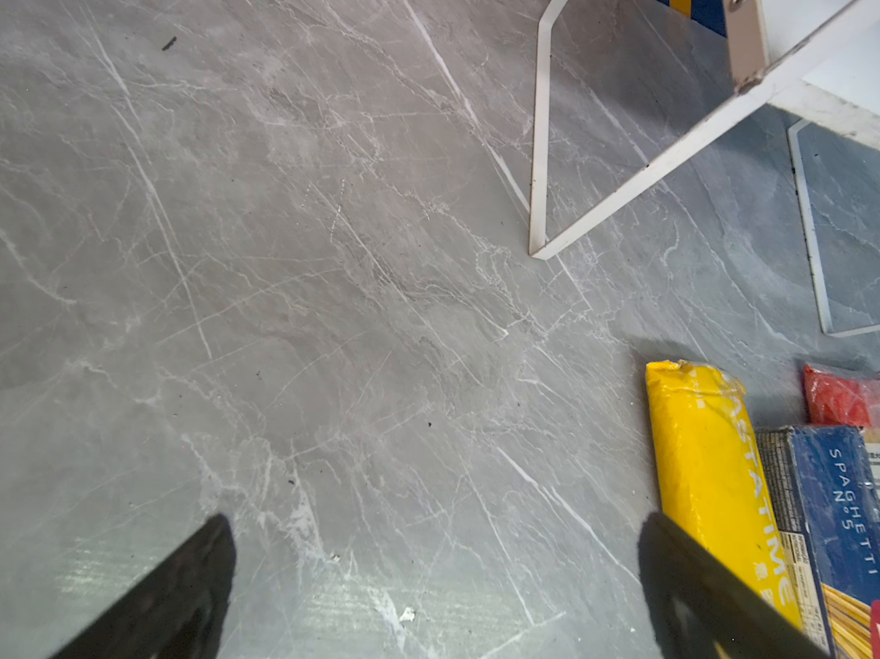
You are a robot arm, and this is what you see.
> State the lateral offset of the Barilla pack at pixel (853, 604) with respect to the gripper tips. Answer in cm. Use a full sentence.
The off-center distance of the Barilla pack at pixel (853, 604) from the gripper centerline is 24.8 centimeters to the right.
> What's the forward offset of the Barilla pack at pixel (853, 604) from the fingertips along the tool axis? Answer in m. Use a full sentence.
Ignoring sideways offset, the Barilla pack at pixel (853, 604) is ahead of the fingertips along the gripper's axis by 0.082 meters.
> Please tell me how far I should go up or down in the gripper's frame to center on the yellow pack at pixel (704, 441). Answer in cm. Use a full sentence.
The TCP, moving up or down in the tool frame to center on the yellow pack at pixel (704, 441), needs to go 10.1 centimeters down.
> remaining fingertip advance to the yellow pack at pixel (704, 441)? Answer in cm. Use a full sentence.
The approach depth from the fingertips to the yellow pack at pixel (704, 441) is about 13.2 centimeters.
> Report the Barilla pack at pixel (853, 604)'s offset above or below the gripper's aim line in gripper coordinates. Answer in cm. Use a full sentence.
The gripper's vertical error to the Barilla pack at pixel (853, 604), expressed in its own frame, is 17.4 centimeters down.
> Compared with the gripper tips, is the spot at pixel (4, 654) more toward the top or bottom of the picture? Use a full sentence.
The spot at pixel (4, 654) is nearer the bottom of the picture than the gripper tips.
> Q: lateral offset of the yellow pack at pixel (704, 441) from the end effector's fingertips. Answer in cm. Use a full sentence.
Relative to the jaws, the side-to-side position of the yellow pack at pixel (704, 441) is 16.7 centimeters to the right.
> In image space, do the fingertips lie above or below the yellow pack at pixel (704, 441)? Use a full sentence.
In the picture, the fingertips are below the yellow pack at pixel (704, 441).
